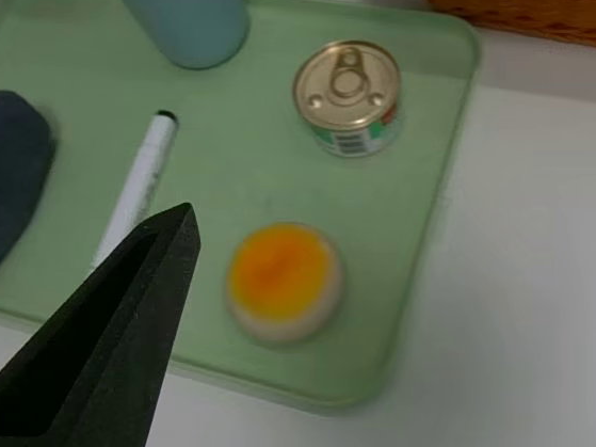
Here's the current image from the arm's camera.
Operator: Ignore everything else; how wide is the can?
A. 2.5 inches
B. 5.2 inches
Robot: A
